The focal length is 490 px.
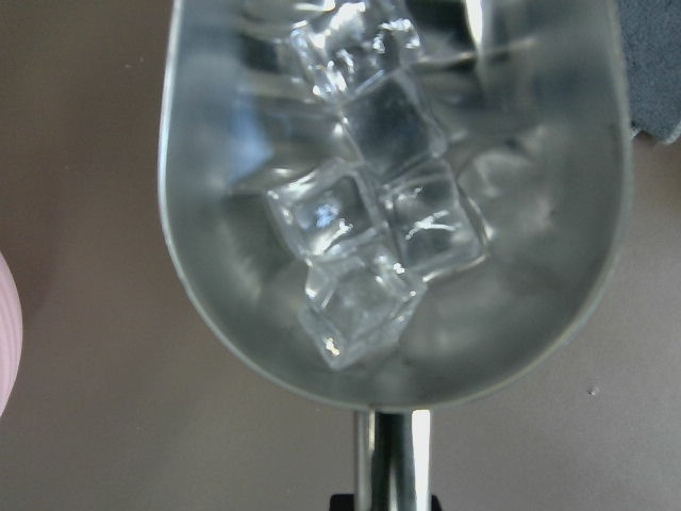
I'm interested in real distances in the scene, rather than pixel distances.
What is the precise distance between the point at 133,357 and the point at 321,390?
220 mm

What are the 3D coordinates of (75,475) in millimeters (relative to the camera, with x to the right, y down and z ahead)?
(-184, 153, 338)

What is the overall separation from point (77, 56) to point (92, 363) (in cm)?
18.4

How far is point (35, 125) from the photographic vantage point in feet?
0.892

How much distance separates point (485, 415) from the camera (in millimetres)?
348

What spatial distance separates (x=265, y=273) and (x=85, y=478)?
0.859 ft

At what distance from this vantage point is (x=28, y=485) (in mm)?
338

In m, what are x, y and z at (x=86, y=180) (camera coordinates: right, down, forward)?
(-0.146, -0.042, 0.282)

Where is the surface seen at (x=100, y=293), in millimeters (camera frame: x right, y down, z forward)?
(-148, 24, 302)

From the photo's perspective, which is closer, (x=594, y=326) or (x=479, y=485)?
(x=594, y=326)

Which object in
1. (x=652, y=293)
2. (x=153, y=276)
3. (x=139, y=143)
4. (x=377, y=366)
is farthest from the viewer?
(x=652, y=293)

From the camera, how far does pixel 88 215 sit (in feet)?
0.945

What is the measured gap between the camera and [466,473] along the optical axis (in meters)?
0.362

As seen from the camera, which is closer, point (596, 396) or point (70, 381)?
point (70, 381)

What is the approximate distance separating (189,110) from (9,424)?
269 mm

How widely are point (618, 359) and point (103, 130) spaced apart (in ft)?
1.188

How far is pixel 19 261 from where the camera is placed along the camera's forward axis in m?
0.293

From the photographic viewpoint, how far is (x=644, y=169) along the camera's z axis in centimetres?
30.4

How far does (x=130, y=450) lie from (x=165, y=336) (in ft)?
0.297

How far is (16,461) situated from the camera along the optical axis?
332mm

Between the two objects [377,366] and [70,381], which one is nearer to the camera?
[377,366]

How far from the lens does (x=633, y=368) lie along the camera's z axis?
0.346m

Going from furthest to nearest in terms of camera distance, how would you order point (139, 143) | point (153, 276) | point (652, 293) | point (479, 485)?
point (479, 485), point (652, 293), point (153, 276), point (139, 143)
